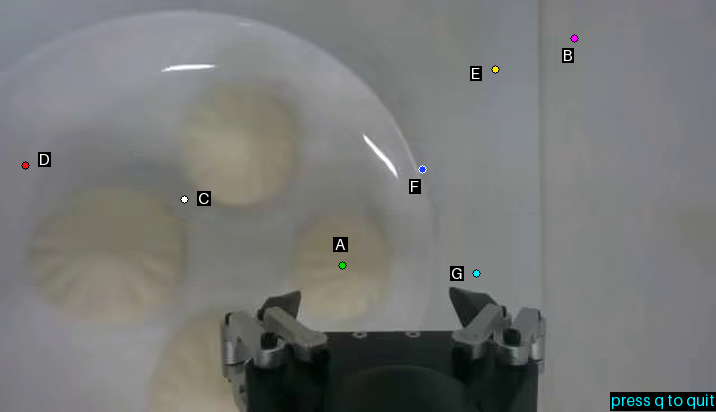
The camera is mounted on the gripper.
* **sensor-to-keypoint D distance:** 20.7 cm
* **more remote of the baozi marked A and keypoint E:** keypoint E
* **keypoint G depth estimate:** 36.7 cm
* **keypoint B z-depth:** 41.0 cm
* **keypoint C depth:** 25.0 cm
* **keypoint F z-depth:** 34.4 cm
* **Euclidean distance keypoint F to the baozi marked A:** 11.9 cm
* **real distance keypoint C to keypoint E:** 33.1 cm
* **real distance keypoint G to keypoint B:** 28.8 cm
